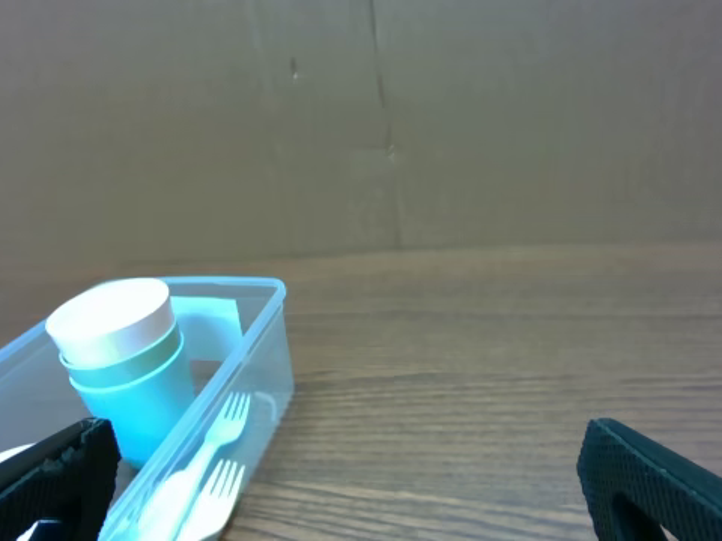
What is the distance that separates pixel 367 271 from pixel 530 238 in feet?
0.663

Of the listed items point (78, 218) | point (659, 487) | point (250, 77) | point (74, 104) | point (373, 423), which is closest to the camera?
point (659, 487)

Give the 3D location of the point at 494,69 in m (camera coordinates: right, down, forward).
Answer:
(0.142, -0.214, 0.524)

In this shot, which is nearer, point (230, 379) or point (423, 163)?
point (230, 379)

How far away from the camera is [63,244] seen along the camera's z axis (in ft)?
2.452

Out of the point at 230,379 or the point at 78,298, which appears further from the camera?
the point at 78,298

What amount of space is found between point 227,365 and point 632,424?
269mm

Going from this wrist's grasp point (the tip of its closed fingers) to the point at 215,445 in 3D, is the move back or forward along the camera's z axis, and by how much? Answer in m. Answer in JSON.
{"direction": "forward", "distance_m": 0.191}

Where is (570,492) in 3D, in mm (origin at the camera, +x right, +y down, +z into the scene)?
(124, 131, 292)

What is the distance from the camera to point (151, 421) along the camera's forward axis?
31.5cm

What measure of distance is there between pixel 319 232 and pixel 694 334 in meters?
0.423

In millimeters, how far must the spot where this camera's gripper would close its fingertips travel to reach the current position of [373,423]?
281

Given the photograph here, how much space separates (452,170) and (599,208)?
17.4 cm

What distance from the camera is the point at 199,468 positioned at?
0.926 ft

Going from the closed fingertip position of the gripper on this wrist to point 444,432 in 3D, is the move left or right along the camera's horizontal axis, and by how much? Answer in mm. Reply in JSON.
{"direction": "right", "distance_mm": 63}

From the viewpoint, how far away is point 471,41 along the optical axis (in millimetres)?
516

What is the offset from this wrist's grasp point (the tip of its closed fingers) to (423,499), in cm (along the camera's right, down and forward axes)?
(4.2, 10.6, 20.4)

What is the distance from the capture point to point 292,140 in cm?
60.1

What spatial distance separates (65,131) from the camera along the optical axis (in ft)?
2.148

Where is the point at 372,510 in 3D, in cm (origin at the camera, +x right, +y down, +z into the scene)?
(0.7, 14.6, 29.7)

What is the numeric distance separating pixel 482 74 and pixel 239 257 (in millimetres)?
397

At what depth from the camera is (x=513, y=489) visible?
0.298 meters

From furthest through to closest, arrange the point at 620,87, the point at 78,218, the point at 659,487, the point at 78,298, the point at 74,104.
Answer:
the point at 78,218, the point at 74,104, the point at 620,87, the point at 78,298, the point at 659,487

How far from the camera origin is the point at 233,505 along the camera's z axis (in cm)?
30.8

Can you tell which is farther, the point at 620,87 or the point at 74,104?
the point at 74,104

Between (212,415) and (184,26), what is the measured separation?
0.489m

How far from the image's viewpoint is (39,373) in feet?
1.149
